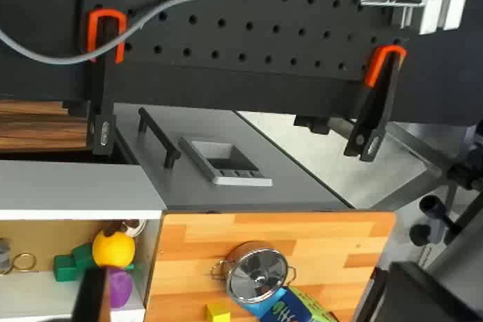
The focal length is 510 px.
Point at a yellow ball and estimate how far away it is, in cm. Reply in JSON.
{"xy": [112, 247], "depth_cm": 74.8}
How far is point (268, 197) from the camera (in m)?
0.810
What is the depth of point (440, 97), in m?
0.537
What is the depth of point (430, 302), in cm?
12.6
